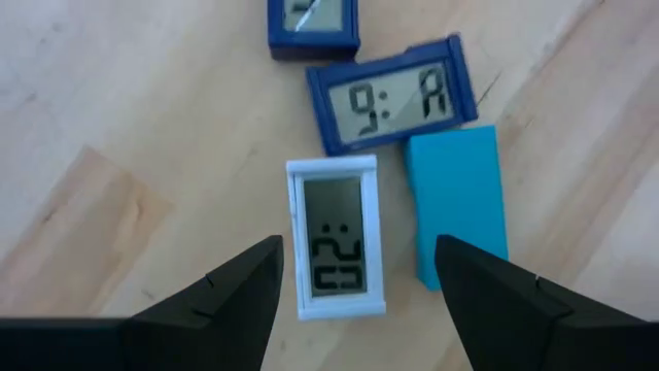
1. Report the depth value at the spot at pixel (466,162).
about 5.1 in
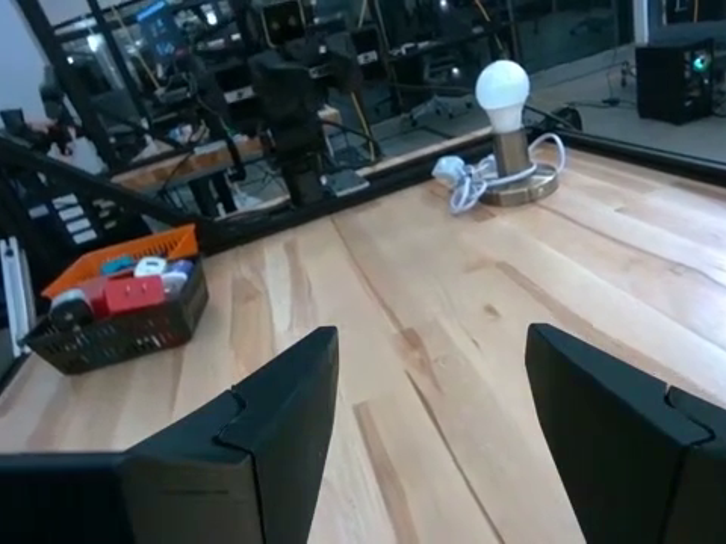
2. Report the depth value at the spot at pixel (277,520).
about 2.8 in
